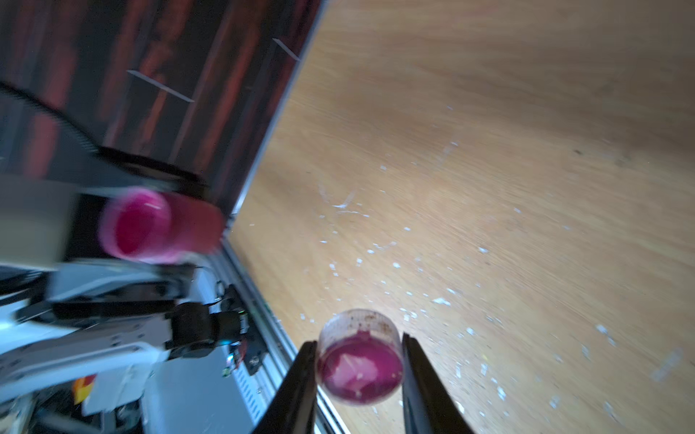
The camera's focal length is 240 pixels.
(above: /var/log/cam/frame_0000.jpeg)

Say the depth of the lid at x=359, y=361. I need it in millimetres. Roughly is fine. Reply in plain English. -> Looking through the camera, the lid at x=359, y=361 is about 79 millimetres away.
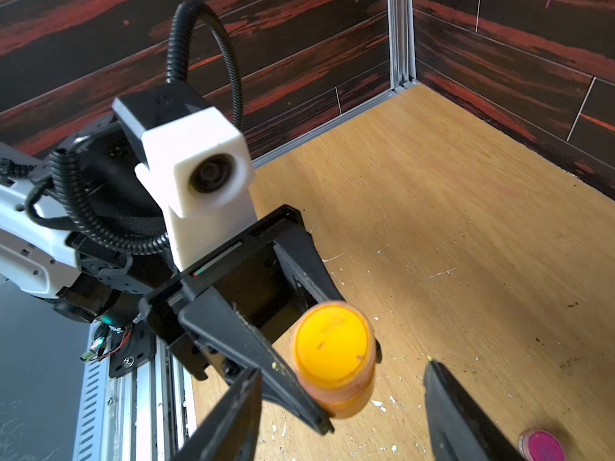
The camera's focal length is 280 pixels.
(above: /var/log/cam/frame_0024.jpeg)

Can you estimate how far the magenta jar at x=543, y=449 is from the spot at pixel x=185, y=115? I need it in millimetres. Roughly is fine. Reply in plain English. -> Between the spot at pixel x=185, y=115 and the magenta jar at x=543, y=449, the distance is 390 millimetres.
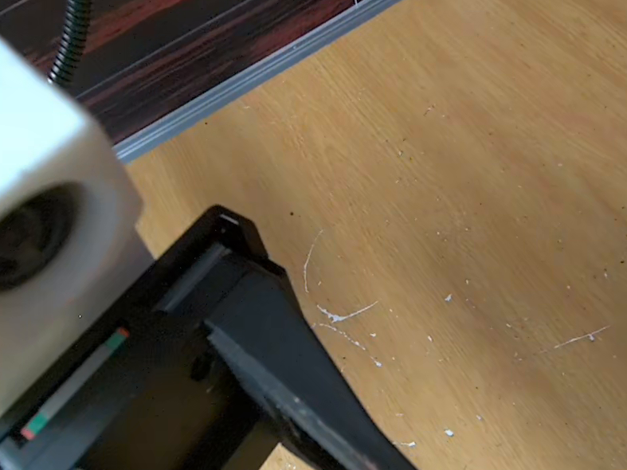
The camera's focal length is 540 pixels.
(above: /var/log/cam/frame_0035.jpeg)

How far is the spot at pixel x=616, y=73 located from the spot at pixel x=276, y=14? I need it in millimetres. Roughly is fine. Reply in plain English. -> The straight-line distance between the spot at pixel x=616, y=73 and the spot at pixel x=276, y=14 is 432 millimetres.
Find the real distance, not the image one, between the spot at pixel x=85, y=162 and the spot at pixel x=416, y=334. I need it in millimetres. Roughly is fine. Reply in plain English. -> The spot at pixel x=85, y=162 and the spot at pixel x=416, y=334 are 388 millimetres apart.
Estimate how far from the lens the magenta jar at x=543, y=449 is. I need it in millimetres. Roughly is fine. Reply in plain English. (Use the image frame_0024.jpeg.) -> The camera sees the magenta jar at x=543, y=449 at a depth of 247 millimetres.
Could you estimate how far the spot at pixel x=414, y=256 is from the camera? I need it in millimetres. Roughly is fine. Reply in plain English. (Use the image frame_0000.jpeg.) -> Seen from the camera, the spot at pixel x=414, y=256 lies at a depth of 341 millimetres.
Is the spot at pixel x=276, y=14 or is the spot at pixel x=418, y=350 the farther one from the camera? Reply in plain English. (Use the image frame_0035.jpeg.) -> Of the pair the spot at pixel x=276, y=14 and the spot at pixel x=418, y=350, the one farther out is the spot at pixel x=276, y=14.
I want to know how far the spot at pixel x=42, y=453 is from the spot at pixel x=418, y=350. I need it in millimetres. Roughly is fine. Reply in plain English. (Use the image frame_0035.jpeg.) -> The Euclidean distance from the spot at pixel x=42, y=453 to the spot at pixel x=418, y=350 measures 342 millimetres.
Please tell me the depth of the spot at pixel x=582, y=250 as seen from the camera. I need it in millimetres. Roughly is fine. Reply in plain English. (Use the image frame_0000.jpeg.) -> The scene depth at the spot at pixel x=582, y=250 is 240 millimetres.
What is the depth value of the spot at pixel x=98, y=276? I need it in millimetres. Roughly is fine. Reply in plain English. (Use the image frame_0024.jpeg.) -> The spot at pixel x=98, y=276 is at a depth of 268 millimetres.
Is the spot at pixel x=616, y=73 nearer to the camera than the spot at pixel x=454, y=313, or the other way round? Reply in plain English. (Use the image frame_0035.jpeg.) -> In the depth comparison of the spot at pixel x=454, y=313 and the spot at pixel x=616, y=73, the closer one is the spot at pixel x=454, y=313.
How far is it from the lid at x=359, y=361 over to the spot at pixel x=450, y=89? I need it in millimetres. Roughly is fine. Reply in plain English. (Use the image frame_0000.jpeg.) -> Going straight from the lid at x=359, y=361 to the spot at pixel x=450, y=89 covers 371 millimetres.
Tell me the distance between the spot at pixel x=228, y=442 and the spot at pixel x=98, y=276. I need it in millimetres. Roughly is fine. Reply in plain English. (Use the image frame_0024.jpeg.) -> The spot at pixel x=98, y=276 lies at a distance from the spot at pixel x=228, y=442 of about 251 millimetres.
